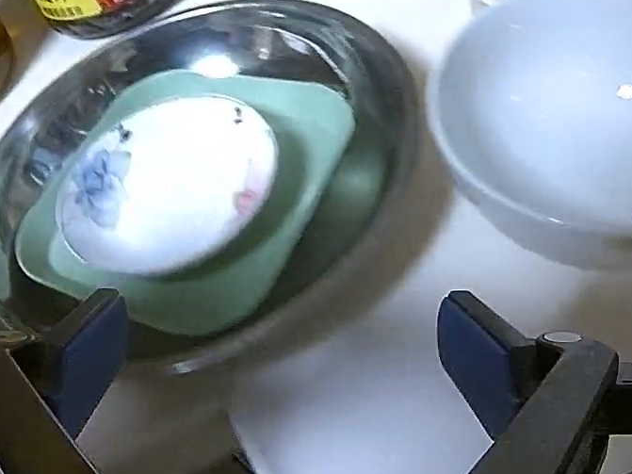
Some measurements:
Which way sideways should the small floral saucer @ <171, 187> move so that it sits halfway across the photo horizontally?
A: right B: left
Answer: A
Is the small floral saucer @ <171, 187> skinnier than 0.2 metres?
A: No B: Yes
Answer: B
